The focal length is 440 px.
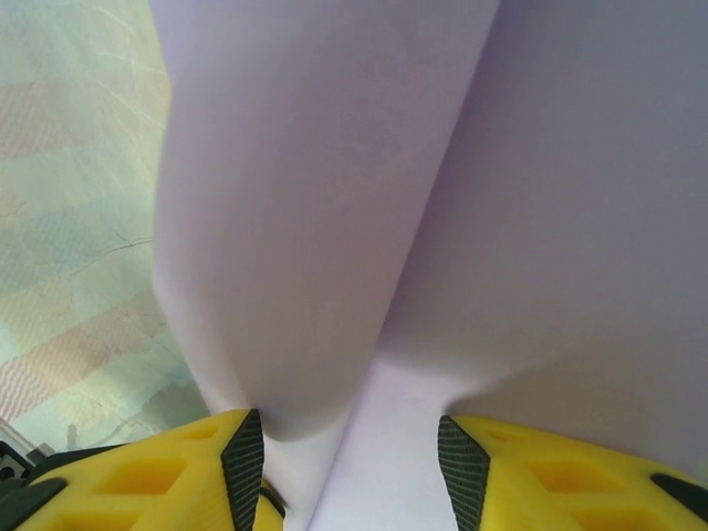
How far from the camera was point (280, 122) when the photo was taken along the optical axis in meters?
0.079

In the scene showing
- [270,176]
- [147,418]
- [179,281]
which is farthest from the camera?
[147,418]

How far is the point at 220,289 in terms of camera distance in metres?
0.115

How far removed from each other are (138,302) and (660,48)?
0.505 feet

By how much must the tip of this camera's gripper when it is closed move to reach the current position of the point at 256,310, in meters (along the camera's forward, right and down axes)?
(0.017, -0.025, -0.024)

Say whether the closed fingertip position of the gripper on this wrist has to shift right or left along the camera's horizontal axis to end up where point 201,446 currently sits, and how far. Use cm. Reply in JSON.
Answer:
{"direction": "left", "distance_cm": 2.6}

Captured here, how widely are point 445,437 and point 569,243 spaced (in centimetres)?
5.1

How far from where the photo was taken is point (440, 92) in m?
0.061

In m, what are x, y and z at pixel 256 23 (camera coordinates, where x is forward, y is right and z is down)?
(0.073, -0.016, -0.041)

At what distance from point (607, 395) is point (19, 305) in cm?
29.0

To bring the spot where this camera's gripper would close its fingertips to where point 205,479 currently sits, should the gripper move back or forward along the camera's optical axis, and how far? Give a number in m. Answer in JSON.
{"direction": "back", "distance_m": 0.029}

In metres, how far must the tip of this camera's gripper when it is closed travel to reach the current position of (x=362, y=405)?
0.010

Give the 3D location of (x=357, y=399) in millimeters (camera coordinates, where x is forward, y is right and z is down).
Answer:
(102, 2, 31)

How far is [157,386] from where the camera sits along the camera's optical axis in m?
0.176

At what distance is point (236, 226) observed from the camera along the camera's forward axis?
99mm

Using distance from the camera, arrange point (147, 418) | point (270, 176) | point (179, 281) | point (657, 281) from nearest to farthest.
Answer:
1. point (657, 281)
2. point (270, 176)
3. point (179, 281)
4. point (147, 418)

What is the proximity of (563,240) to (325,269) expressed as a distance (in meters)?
0.045

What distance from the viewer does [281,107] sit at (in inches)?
3.05

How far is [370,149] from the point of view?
7.1cm

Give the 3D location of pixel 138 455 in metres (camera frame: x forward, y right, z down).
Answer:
(0.071, -0.034, 0.031)

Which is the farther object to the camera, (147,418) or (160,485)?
(147,418)

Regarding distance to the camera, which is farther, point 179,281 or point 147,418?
point 147,418

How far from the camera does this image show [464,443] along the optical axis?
0.257 feet

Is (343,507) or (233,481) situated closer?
(233,481)

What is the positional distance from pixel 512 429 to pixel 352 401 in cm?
3.9

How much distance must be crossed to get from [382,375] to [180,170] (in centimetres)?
6.7

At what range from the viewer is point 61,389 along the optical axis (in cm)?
27.5
